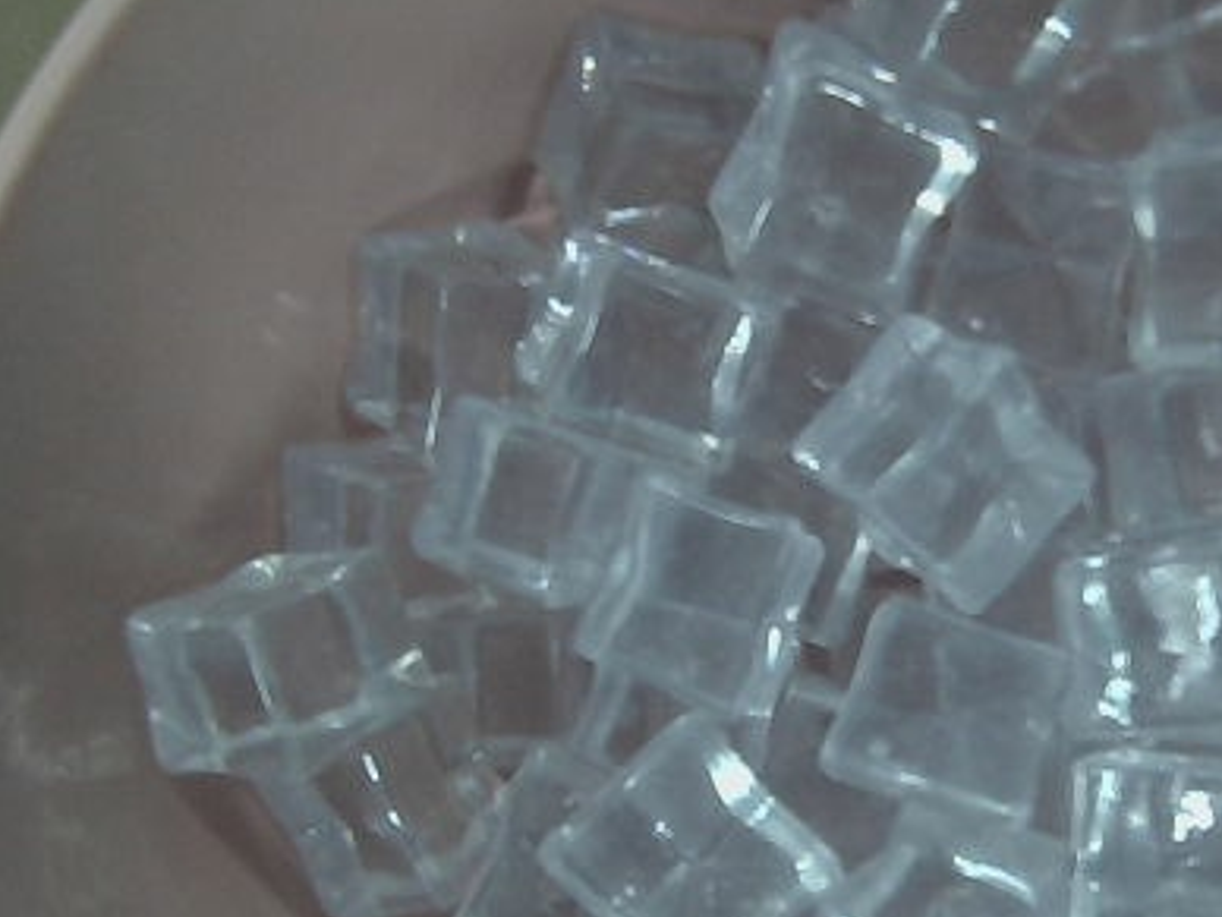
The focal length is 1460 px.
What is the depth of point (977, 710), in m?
0.16
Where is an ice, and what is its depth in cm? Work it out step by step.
Position in the image: (936, 439)
Edges: (855, 375), (1045, 539)
Size in the image = √((1045 − 855)² + (539 − 375)²) = 251 px
Physical size ≈ 2.8 cm
Distance from the camera = focal length × physical size / size in the image = 1460 × 2.8 / 251 = 16.3 cm
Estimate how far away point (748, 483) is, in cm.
16.6
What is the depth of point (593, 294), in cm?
17.0
